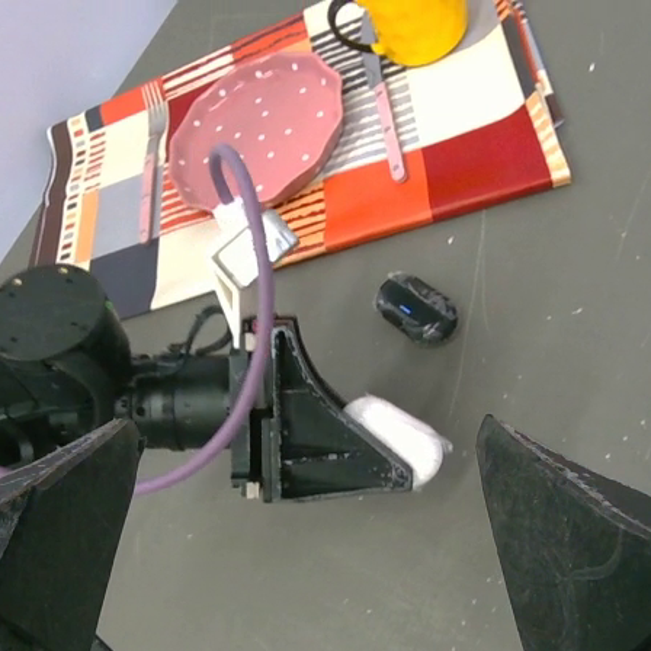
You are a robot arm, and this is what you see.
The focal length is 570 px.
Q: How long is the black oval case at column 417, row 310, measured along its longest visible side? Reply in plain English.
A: Along its longest axis, the black oval case at column 417, row 310 measures 6.6 cm.
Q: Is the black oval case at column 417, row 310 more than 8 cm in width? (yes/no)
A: No.
